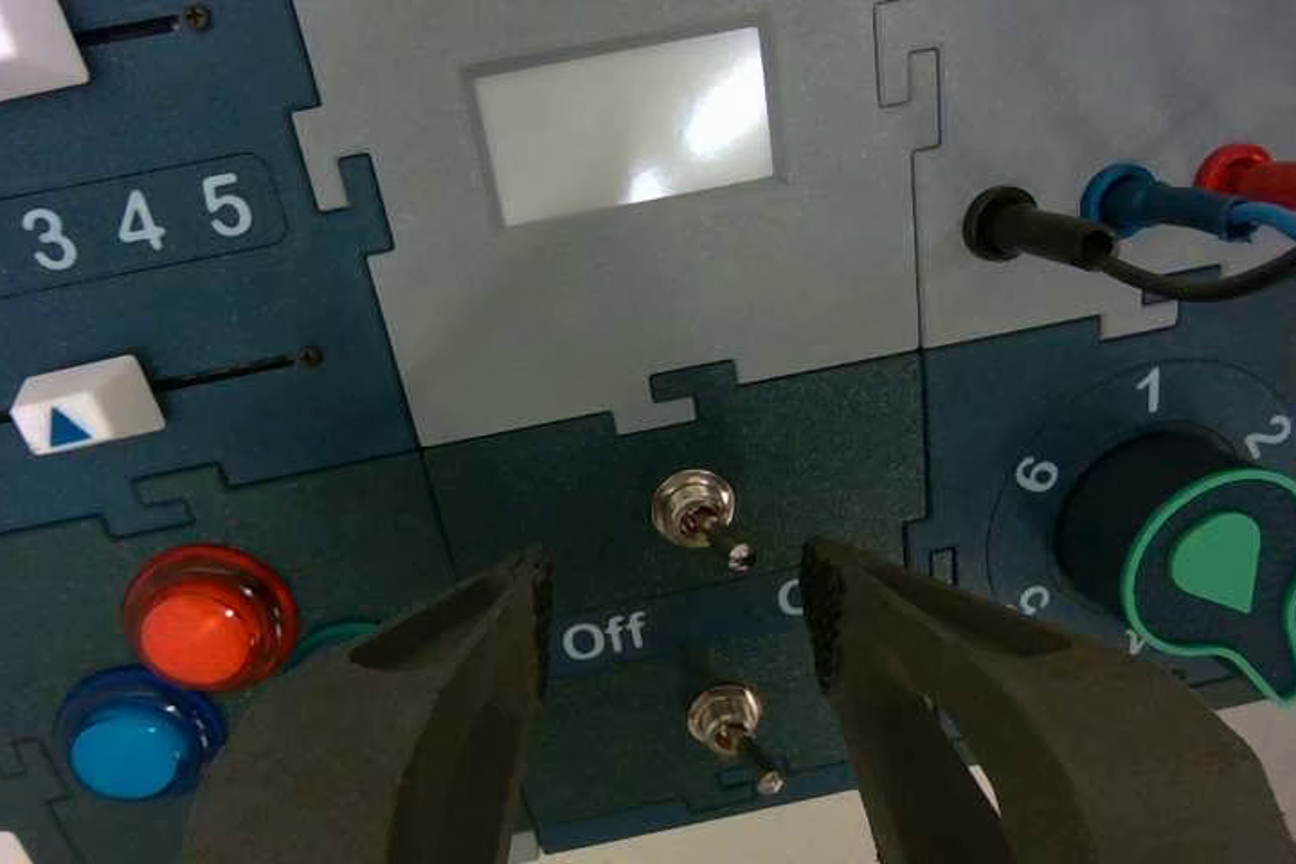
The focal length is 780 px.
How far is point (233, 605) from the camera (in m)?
0.151
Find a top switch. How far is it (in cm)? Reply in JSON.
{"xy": [693, 508], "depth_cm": 15.7}
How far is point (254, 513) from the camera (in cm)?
15.3
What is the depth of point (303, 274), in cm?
13.8
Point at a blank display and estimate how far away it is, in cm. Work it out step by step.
Pixel: (620, 123)
Edge pixels: (485, 150), (766, 101)
Size in pixels = sqrt((766 - 485)^2 + (150 - 101)^2) = 285 px
Real size: about 5.0 cm
Distance from the camera = focal length * real size / size in pixels = 780 * 5.0 / 285 = 13.7 cm
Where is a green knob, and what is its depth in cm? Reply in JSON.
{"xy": [1219, 567], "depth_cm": 15.5}
